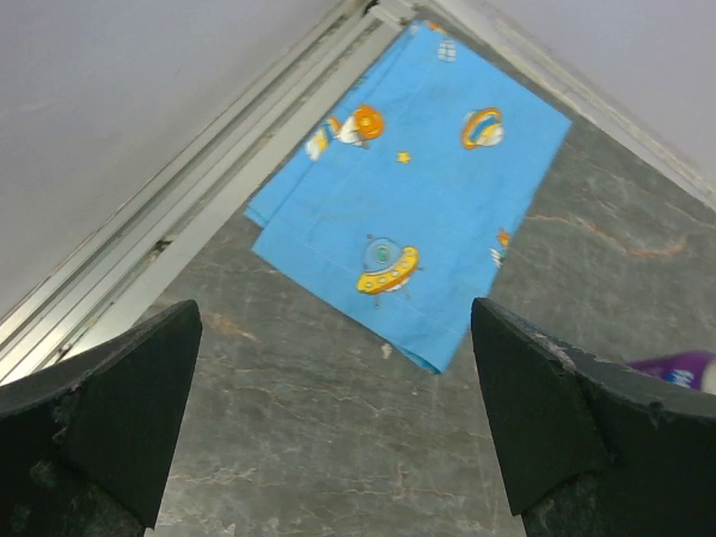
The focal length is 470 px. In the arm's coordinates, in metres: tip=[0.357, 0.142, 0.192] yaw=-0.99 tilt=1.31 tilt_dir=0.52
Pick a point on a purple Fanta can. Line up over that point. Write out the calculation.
Purple Fanta can: pixel (690, 370)
Going straight down, the gripper lands at: (270, 385)
Gap right in the image ~ 0.229 m
Gap up in the image ~ 0.001 m
Image right, in the arm's axes = (cos(yaw), sin(yaw)) = (cos(-0.99), sin(-0.99)) = (0.549, -0.836)
Image up, in the arm's axes = (-sin(yaw), cos(yaw)) = (0.836, 0.549)
Move = gap right * image right + gap up * image up = 0.229 * (0.549, -0.836) + 0.001 * (0.836, 0.549) = (0.127, -0.191) m
Target = tip + move = (0.357, 0.142) + (0.127, -0.191) = (0.484, -0.049) m
Length of the move = sqrt(0.127**2 + (-0.191)**2) = 0.229 m
Already lined up (within 0.02 m)? 0.229 >= 0.02, so no
